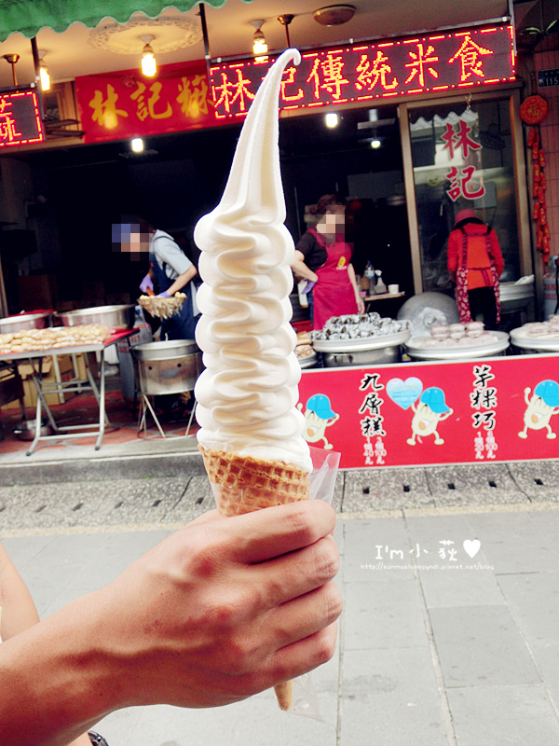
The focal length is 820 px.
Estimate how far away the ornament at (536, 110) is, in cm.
606.2
